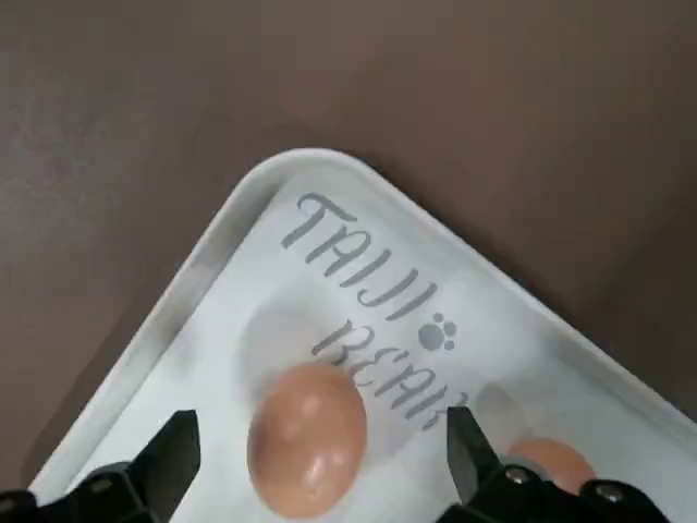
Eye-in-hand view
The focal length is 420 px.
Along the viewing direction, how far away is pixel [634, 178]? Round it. About 6 inches from the camera.
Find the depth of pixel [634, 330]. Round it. I'd estimate 7 inches.
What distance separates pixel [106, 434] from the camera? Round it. Pixel [106, 434] sits about 7 inches away.
